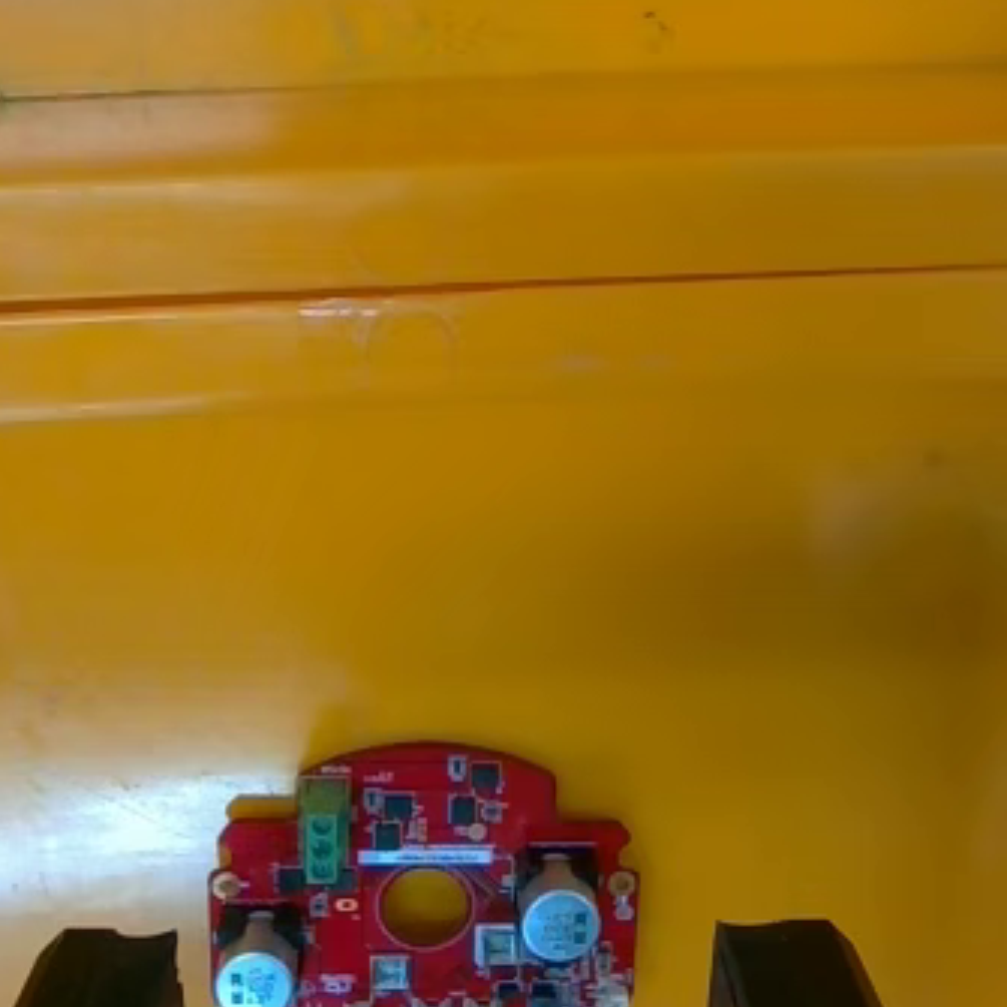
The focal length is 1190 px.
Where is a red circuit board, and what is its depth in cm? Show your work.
Position in the image: (425, 930)
Edges: (211, 933), (635, 933)
Size in pixels = 635 - 211 = 424 px
Physical size ≈ 9.1 cm
Depth = focal length * physical size / size in pixels = 1190 * 9.1 / 424 = 25.5 cm
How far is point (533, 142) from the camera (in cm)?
15.5
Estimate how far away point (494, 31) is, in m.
0.199
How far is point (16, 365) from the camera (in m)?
0.149
